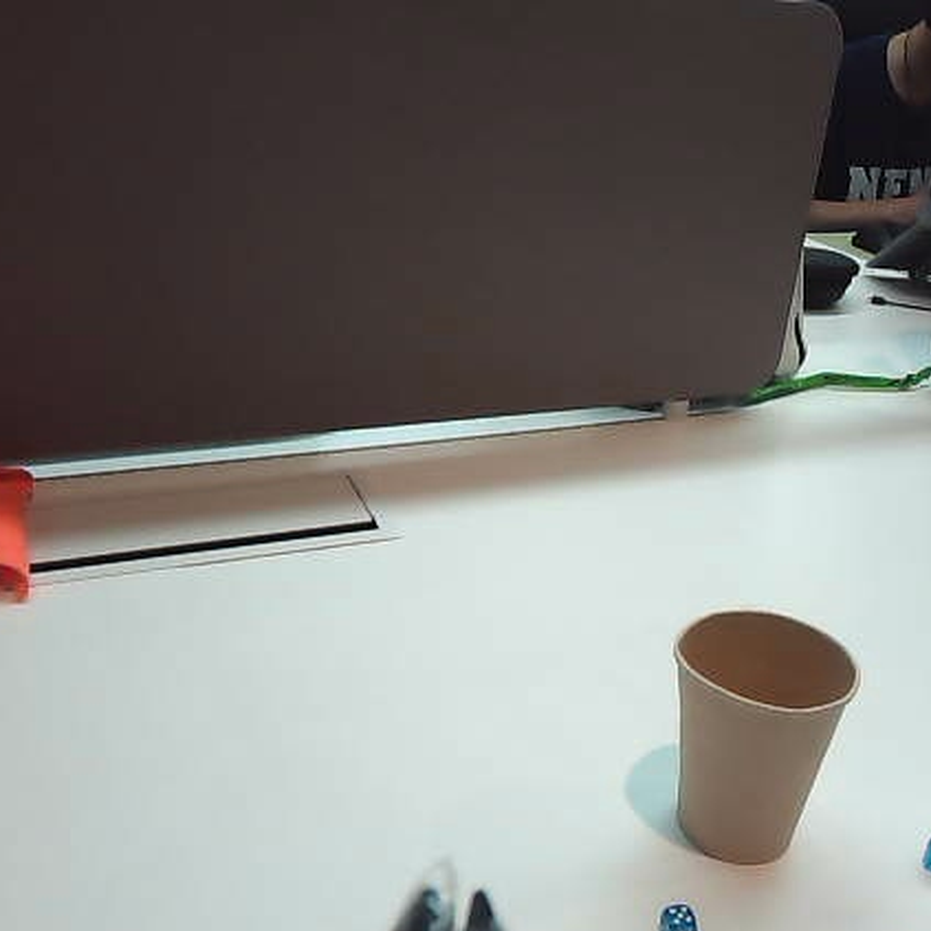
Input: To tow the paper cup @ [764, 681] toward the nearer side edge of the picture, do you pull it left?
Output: no
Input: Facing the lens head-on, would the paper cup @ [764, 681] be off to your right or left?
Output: left
